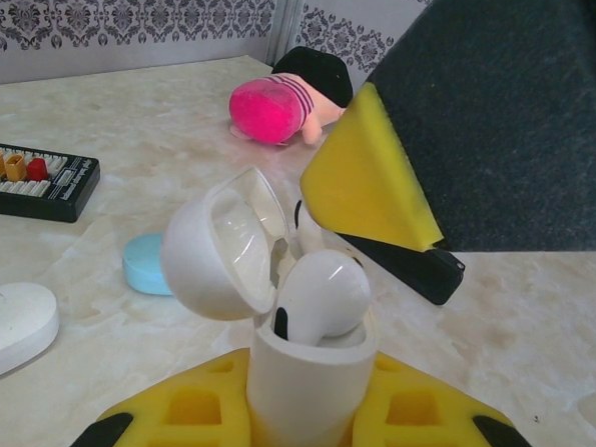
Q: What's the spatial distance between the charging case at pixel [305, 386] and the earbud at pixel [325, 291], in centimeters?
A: 1.4 cm.
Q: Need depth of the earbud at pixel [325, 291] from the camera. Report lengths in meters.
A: 0.062 m.
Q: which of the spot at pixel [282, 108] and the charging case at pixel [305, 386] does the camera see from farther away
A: The spot at pixel [282, 108].
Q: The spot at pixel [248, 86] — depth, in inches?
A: 17.8 in.
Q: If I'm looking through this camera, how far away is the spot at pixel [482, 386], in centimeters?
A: 26.9 cm.
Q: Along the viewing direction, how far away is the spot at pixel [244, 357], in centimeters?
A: 8.0 cm.
